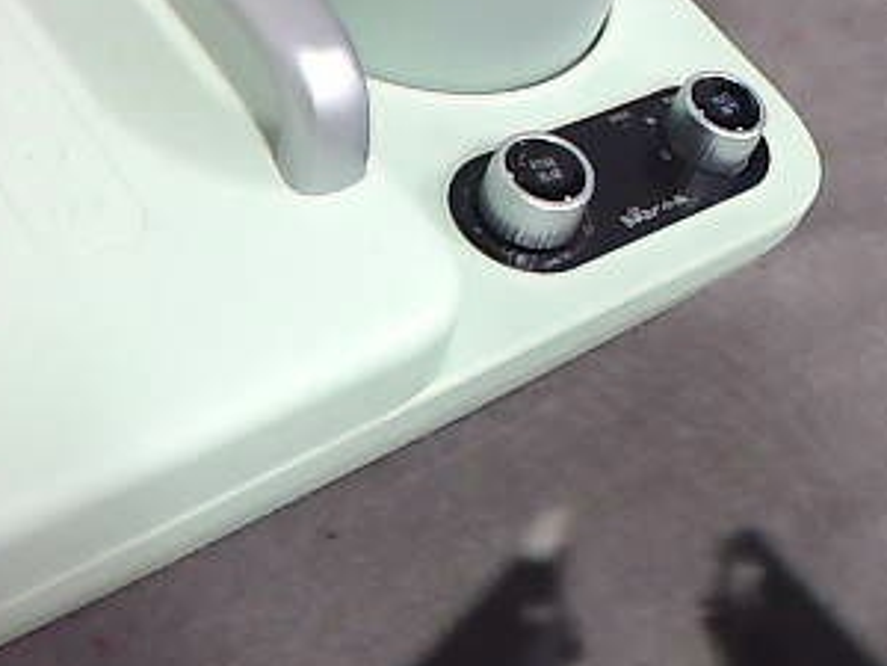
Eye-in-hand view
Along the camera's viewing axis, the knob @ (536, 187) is 41.1 cm out.
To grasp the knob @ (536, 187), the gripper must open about 3.1 cm.
